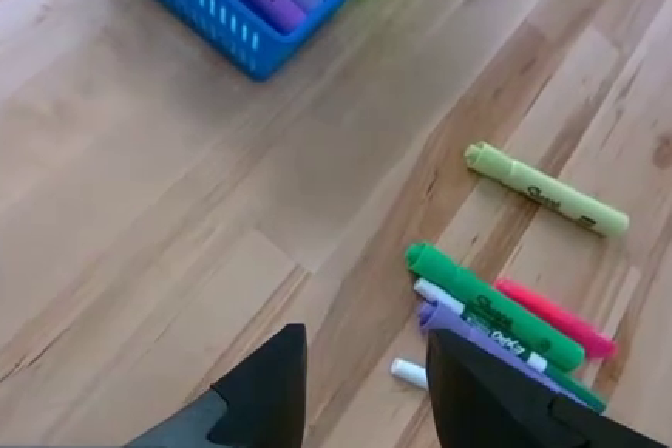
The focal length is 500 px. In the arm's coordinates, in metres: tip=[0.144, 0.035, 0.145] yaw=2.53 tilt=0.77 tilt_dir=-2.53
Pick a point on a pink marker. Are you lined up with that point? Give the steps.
Pink marker: pixel (566, 322)
Going straight down, the gripper lands at: (257, 410)
Gap right in the image ≈ 0.186 m
Gap up in the image ≈ 0.056 m
Image right, in the arm's axes = (cos(yaw), sin(yaw)) = (cos(2.53), sin(2.53)) = (-0.819, 0.574)
Image up, in the arm's axes = (-sin(yaw), cos(yaw)) = (-0.574, -0.819)
Move = gap right * image right + gap up * image up = 0.186 * (-0.819, 0.574) + 0.056 * (-0.574, -0.819) = (-0.184, 0.061) m
New position = tip + move = (0.144, 0.035) + (-0.184, 0.061) = (-0.040, 0.096) m
Distance to move = sqrt((-0.184)^2 + 0.061^2) = 0.194 m
Lined up (within 0.02 m)? 0.194 >= 0.02, so no
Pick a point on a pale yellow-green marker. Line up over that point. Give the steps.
Pale yellow-green marker: pixel (487, 159)
Going straight down, the gripper lands at: (257, 410)
Gap right in the image ≈ 0.135 m
Gap up in the image ≈ 0.156 m
Image right, in the arm's axes = (cos(yaw), sin(yaw)) = (cos(2.53), sin(2.53)) = (-0.819, 0.574)
Image up, in the arm's axes = (-sin(yaw), cos(yaw)) = (-0.574, -0.819)
Move = gap right * image right + gap up * image up = 0.135 * (-0.819, 0.574) + 0.156 * (-0.574, -0.819) = (-0.200, -0.050) m
New position = tip + move = (0.144, 0.035) + (-0.200, -0.050) = (-0.056, -0.015) m
Distance to move = sqrt((-0.200)^2 + (-0.050)^2) = 0.206 m
Lined up before moving (within 0.02 m)? 0.206 >= 0.02, so no
